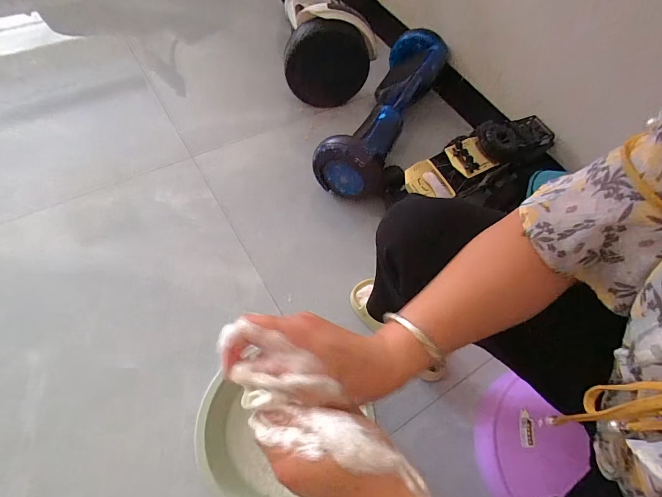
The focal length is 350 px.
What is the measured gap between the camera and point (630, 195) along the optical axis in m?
0.248

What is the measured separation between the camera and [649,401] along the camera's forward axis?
0.210 m

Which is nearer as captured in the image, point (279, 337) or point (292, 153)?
point (279, 337)

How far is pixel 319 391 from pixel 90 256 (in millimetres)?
755

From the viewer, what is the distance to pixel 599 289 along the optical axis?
0.938ft

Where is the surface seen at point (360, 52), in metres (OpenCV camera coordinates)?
(0.083, -0.555, 0.998)

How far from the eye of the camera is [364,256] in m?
0.847

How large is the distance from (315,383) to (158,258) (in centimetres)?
68.6

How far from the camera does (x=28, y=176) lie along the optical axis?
986 mm

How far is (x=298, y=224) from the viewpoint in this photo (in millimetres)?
880

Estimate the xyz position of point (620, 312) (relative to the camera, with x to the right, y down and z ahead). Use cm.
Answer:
(22.8, 5.0, 27.7)

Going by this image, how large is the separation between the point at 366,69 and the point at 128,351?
1.000 m

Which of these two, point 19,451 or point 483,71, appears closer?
point 19,451

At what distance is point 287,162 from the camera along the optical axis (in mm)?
958

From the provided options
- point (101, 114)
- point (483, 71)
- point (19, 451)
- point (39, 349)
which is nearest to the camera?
point (19, 451)

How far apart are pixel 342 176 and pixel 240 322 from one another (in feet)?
1.990

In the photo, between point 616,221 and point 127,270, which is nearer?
point 616,221

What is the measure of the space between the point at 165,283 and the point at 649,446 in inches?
31.03

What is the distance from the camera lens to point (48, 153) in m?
1.048

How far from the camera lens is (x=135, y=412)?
66.0 cm

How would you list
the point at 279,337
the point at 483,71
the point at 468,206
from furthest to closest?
the point at 483,71 > the point at 468,206 > the point at 279,337

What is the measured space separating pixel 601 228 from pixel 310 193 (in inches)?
28.40

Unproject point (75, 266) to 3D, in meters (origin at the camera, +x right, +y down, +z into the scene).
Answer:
(-0.550, 0.038, 0.755)
